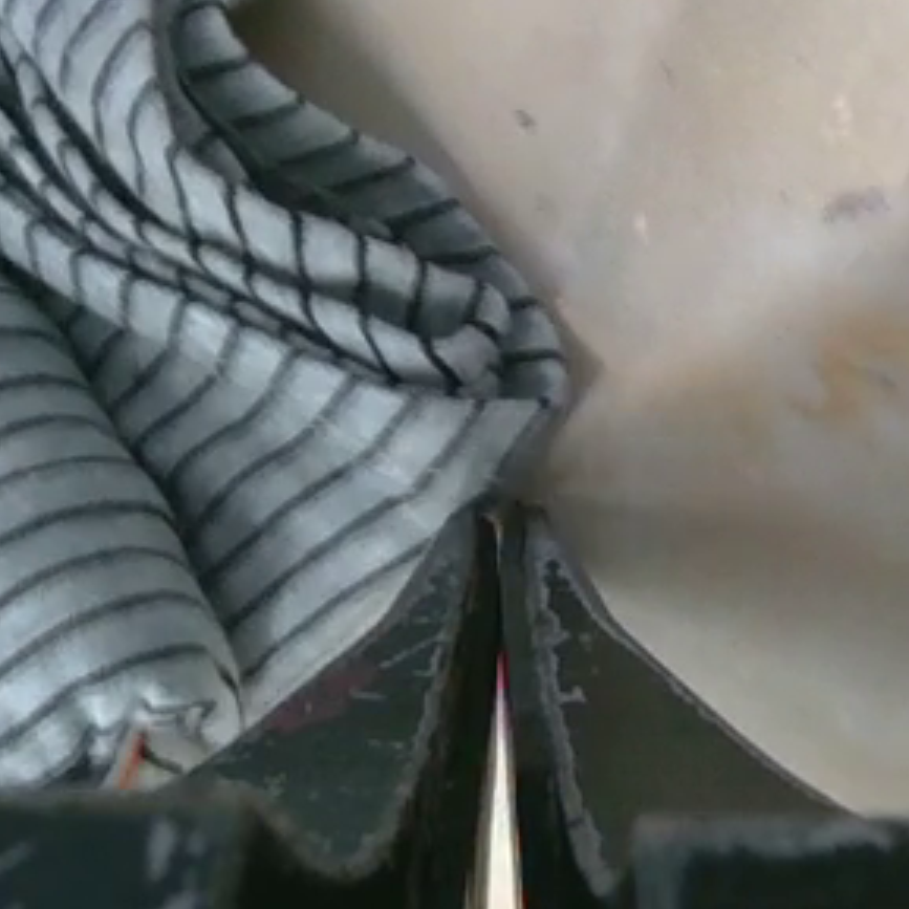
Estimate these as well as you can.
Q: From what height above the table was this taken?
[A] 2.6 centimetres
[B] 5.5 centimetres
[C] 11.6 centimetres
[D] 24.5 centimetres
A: C
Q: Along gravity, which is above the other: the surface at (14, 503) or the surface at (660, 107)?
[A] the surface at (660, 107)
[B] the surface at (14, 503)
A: B
